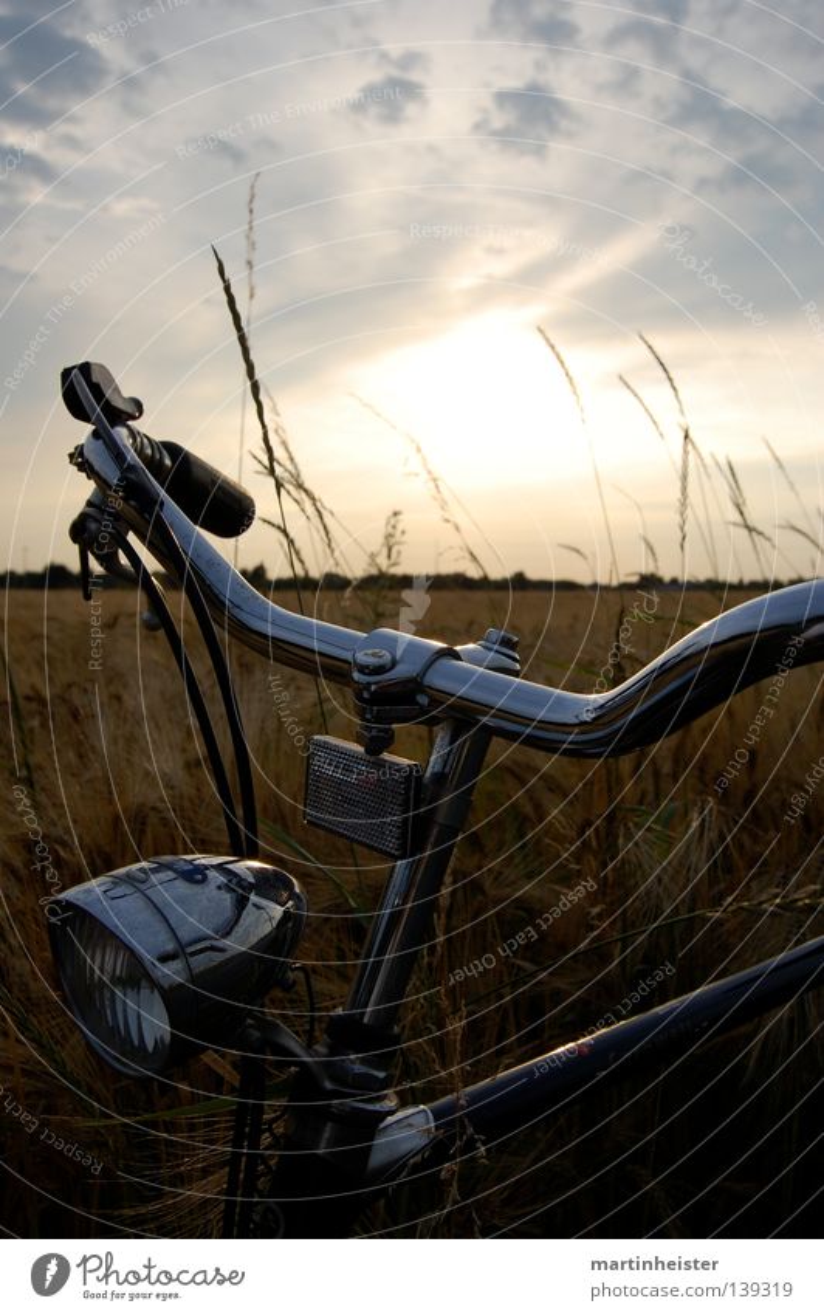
the handlebar clamp depth from viewpoint (m): 0.819
width of the handlebar grip (m): 0.027
real length of the handlebar clamp (m): 0.057
the handlebar grip z distance from camera (m): 0.912
the handlebar clamp at [392, 683] to the handlebar grip at [195, 487] straight line (m): 0.169
width (the handlebar clamp) (m): 0.037
